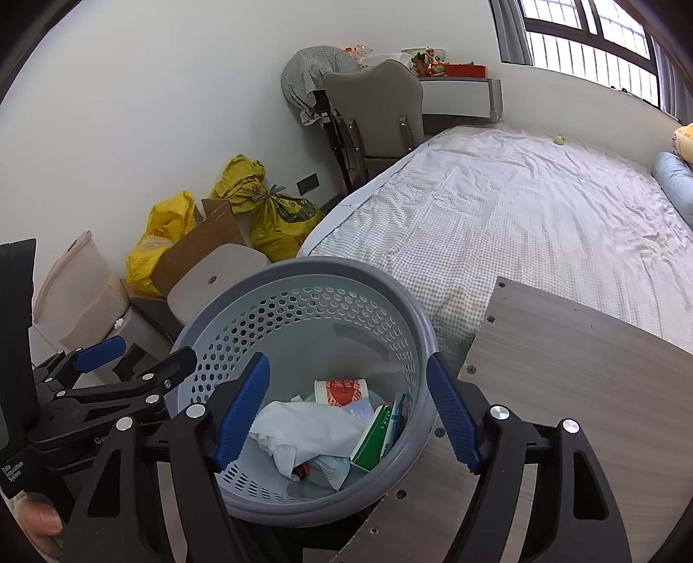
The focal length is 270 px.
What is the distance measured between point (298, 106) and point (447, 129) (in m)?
0.79

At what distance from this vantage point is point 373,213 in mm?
565

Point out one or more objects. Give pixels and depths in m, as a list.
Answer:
- bin (302, 269): 0.298 m

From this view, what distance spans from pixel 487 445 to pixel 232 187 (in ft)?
4.05

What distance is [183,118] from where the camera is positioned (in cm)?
79.7

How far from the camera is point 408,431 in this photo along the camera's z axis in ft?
0.50

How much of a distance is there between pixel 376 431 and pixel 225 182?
117.1 cm

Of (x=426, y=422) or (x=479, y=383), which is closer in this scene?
(x=426, y=422)

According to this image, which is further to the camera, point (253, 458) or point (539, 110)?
point (539, 110)

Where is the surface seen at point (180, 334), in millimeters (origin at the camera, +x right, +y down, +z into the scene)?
(-185, 43, 251)

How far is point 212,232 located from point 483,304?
0.86m

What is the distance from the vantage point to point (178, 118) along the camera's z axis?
2.548ft

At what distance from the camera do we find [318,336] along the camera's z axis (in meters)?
0.37

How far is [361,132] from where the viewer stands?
1.10 metres

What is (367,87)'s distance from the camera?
0.85 metres

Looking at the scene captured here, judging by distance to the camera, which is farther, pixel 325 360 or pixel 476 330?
pixel 325 360

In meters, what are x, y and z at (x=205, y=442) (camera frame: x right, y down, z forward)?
(-0.043, 0.045, 0.064)

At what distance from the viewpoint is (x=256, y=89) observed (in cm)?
99.3
